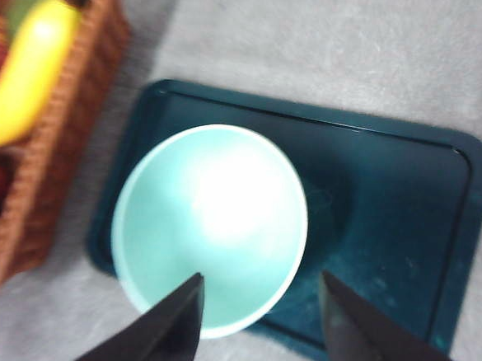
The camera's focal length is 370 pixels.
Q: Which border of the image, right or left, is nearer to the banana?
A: left
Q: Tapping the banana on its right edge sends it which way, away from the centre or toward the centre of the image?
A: away from the centre
